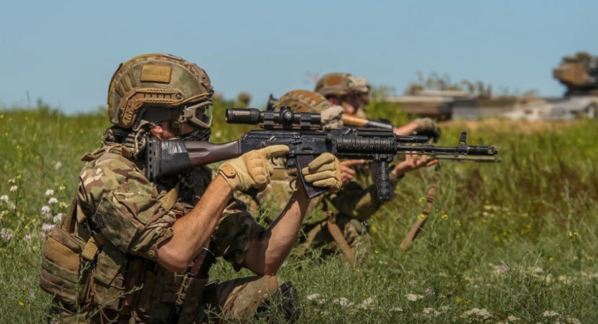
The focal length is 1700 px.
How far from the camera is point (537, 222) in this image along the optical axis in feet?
51.6

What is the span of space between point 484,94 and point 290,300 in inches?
1411

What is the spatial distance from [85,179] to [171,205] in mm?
588

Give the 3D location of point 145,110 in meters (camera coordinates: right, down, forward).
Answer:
(-0.78, -0.26, 8.65)

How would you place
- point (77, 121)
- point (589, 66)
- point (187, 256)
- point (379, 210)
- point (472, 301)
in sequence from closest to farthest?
1. point (187, 256)
2. point (472, 301)
3. point (379, 210)
4. point (77, 121)
5. point (589, 66)

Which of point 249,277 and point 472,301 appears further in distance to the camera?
point 472,301

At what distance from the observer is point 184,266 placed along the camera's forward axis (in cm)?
802

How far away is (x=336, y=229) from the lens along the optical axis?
13444mm

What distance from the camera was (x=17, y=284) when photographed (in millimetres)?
9457

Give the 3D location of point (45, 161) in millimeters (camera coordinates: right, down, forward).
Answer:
(-2192, -2, 14657)

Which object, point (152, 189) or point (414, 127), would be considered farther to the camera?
point (414, 127)

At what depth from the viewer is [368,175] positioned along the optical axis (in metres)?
16.4

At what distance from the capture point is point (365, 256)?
13.0 m

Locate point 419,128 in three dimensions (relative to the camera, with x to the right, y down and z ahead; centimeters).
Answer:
(117, -33, 1649)

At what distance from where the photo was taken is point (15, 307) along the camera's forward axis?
357 inches

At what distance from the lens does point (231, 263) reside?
9.61m

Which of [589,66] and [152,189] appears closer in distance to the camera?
[152,189]

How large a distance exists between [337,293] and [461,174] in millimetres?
9380

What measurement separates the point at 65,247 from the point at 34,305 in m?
0.72

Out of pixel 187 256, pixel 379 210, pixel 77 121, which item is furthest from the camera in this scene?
pixel 77 121

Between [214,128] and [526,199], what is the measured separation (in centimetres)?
663

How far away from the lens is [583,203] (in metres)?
15.2

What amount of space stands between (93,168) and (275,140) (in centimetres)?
118
